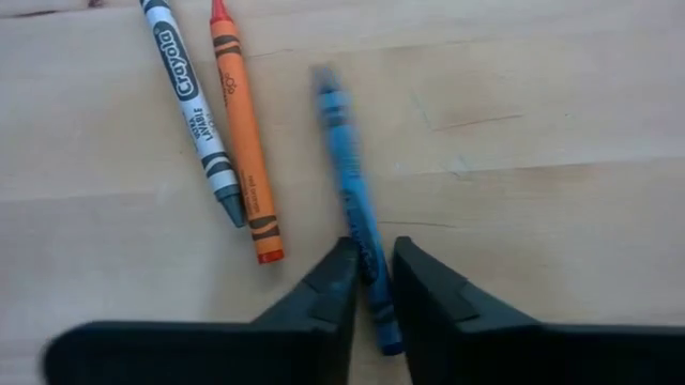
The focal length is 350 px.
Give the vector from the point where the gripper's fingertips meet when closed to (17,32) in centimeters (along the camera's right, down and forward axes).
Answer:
(-11.7, -7.2, 0.3)

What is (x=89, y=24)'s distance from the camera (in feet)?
0.363

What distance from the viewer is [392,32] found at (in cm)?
10.3

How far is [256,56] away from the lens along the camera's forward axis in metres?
0.106

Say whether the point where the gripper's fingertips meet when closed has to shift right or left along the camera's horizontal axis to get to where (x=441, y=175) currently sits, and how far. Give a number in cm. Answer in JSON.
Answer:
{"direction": "right", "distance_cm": 1.8}

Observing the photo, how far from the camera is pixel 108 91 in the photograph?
0.109 meters

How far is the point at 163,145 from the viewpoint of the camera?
10.6 centimetres

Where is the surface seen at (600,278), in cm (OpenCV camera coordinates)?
(7.0, 2.3, 9.4)

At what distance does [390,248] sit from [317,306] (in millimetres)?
41

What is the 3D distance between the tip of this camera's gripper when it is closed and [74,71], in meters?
0.113

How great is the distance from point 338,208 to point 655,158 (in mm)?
89

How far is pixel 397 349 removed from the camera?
0.305 ft

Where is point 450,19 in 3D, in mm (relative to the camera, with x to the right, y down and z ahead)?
(31, -52, 102)

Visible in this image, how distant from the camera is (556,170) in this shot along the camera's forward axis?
0.317ft

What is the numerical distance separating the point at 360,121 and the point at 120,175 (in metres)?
0.076

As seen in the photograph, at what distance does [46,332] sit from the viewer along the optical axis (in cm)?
10.5

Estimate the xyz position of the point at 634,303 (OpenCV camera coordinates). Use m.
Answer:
(0.079, 0.029, 0.093)

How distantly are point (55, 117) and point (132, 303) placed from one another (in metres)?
0.065

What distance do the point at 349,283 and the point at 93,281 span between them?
8.5 centimetres

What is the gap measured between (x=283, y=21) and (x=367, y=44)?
1.06 inches

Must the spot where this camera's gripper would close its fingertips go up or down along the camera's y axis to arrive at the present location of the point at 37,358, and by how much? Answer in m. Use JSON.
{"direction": "down", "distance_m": 0.031}

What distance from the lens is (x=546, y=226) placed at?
0.315ft
